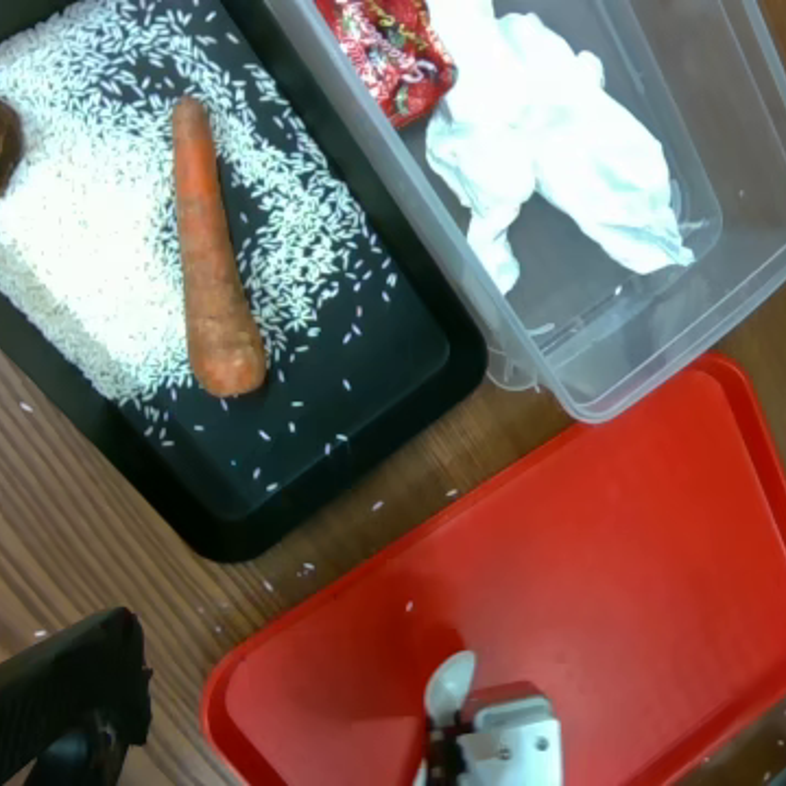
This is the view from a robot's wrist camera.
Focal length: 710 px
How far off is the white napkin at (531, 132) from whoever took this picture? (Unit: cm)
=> ~37.5 cm
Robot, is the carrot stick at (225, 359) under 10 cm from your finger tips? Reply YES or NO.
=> NO
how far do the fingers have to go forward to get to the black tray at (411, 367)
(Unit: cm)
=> ~30.9 cm
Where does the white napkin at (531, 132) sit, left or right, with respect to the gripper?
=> Right
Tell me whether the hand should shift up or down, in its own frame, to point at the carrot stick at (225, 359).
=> Down
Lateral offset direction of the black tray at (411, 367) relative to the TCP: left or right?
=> Left
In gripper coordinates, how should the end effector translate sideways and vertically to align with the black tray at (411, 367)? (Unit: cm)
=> Left: 4.8 cm, down: 9.6 cm
